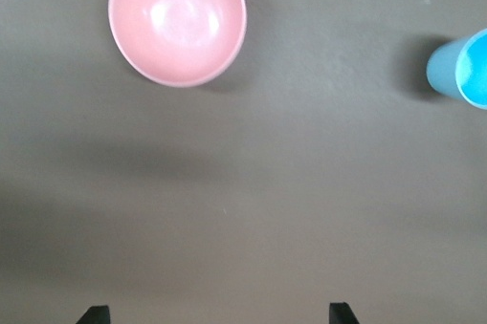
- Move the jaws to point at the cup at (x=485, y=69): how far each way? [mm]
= 276 right, 146 up
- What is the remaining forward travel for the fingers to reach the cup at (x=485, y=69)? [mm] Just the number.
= 255
